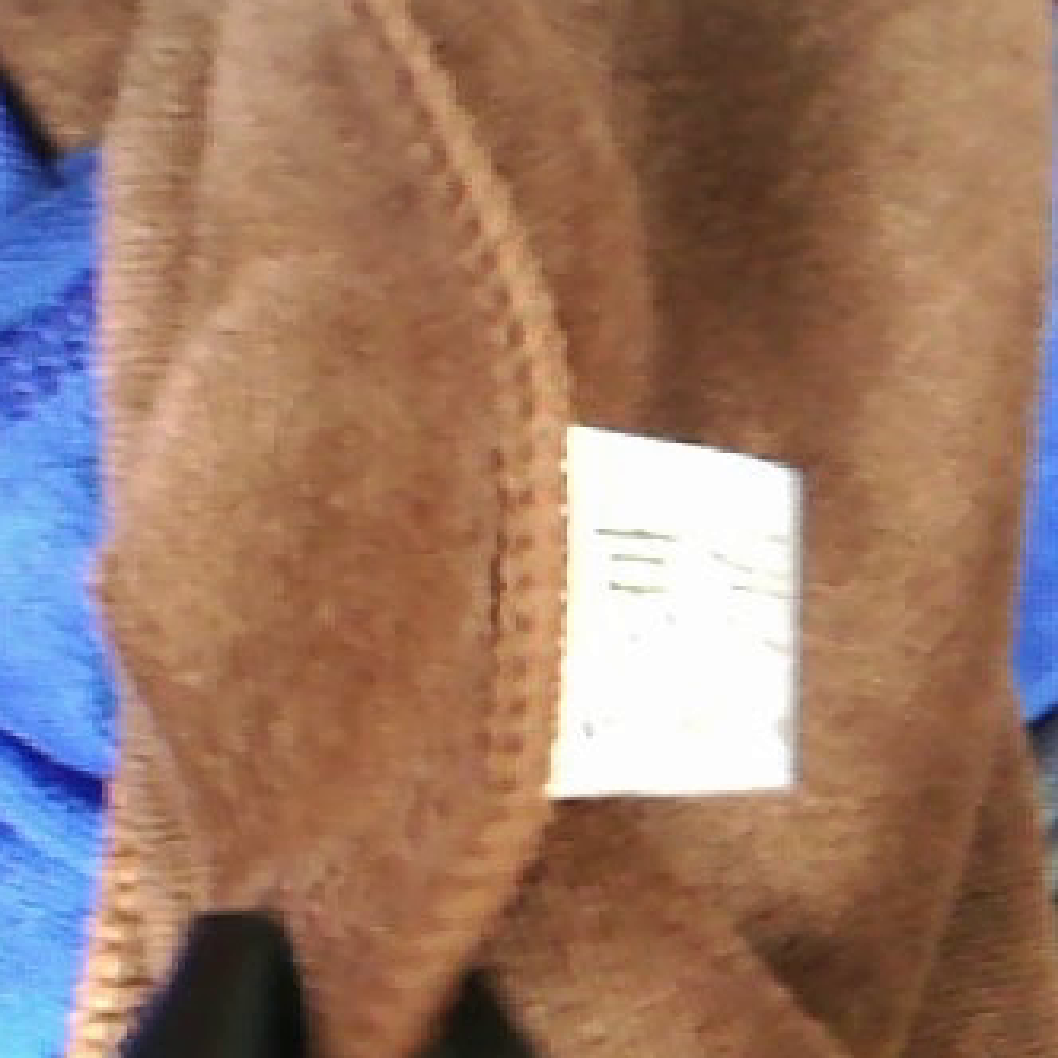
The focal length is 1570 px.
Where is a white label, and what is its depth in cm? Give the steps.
Pixel: (683, 536)
Endpoints: (673, 793), (679, 443)
Size in pixels = √((679 - 673)² + (793 - 443)²) = 350 px
True size ≈ 2.5 cm
Depth = focal length × true size / size in pixels = 1570 × 2.5 / 350 = 11.2 cm
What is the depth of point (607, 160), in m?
0.132
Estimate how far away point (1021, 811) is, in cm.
15.7
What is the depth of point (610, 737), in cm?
10.7
